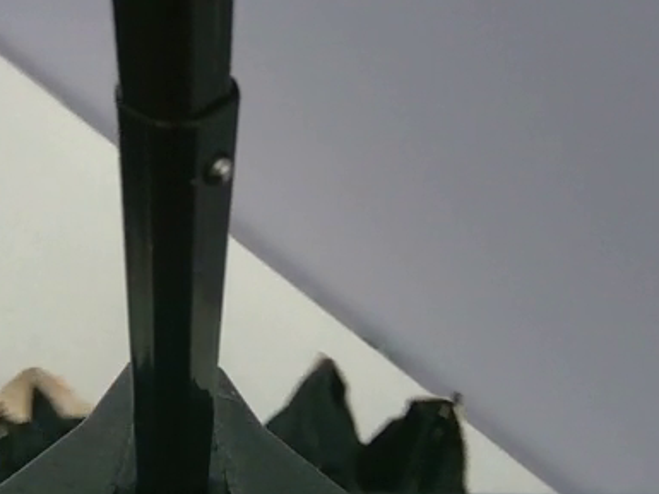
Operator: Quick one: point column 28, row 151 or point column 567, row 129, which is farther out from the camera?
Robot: point column 28, row 151
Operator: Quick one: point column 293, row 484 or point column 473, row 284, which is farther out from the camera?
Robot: point column 473, row 284
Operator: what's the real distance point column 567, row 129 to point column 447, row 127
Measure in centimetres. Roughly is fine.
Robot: around 8 cm
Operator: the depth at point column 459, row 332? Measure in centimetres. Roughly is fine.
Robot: around 63 cm
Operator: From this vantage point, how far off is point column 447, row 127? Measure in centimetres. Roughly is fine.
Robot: around 55 cm
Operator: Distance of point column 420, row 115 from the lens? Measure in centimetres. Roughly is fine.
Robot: around 56 cm
